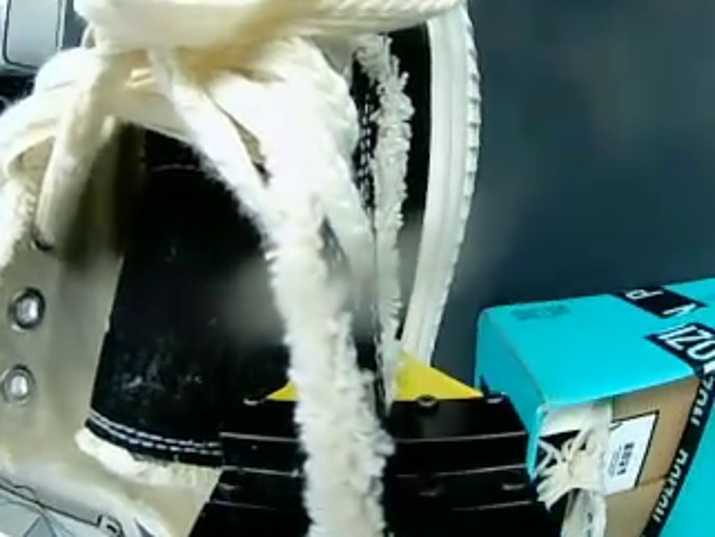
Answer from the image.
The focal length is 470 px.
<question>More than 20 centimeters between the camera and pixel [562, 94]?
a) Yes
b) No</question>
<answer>a</answer>
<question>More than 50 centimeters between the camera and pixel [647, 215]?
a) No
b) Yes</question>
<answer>a</answer>
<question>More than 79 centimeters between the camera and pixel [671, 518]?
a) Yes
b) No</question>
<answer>b</answer>
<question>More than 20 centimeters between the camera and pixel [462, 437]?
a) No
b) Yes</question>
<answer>a</answer>
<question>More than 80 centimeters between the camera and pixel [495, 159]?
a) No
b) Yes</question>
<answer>a</answer>
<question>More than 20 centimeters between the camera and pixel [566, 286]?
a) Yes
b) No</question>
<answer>a</answer>
